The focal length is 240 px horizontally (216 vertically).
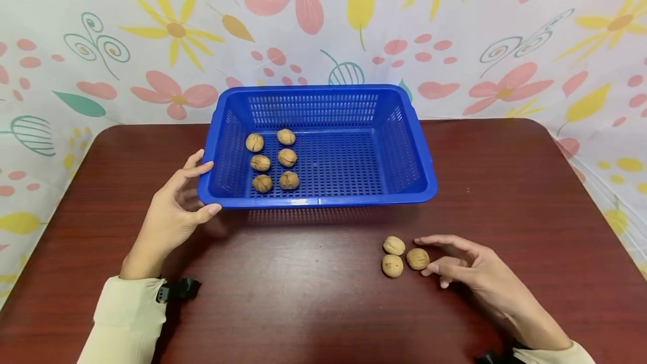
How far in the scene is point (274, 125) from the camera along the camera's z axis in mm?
529

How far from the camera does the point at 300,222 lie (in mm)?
433

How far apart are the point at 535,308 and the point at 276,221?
372mm

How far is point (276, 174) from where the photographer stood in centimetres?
47.2

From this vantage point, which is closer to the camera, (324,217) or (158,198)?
(158,198)

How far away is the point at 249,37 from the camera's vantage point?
1.182ft

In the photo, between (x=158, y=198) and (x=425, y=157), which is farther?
(x=425, y=157)

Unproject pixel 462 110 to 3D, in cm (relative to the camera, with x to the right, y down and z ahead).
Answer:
(31.6, -17.1, 51.2)

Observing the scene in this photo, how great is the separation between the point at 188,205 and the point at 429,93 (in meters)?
0.48

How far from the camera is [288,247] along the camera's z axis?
407mm

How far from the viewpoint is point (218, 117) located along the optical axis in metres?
0.41

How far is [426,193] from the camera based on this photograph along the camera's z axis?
1.108 ft

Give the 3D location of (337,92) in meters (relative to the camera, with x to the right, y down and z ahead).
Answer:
(0.045, -0.197, 0.475)

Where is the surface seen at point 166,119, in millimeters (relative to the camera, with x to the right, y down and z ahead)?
(-327, -153, 531)

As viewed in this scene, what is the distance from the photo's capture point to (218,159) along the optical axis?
1.250 ft

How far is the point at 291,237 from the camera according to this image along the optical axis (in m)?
0.42

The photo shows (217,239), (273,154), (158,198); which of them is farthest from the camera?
(273,154)

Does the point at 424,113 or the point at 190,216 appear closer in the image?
the point at 190,216

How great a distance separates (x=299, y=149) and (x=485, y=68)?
0.36m

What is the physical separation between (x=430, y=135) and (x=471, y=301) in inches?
15.52

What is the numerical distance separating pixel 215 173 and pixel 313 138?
228 millimetres

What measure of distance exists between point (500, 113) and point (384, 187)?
13.42 inches

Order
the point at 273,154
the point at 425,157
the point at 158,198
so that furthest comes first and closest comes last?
1. the point at 273,154
2. the point at 425,157
3. the point at 158,198
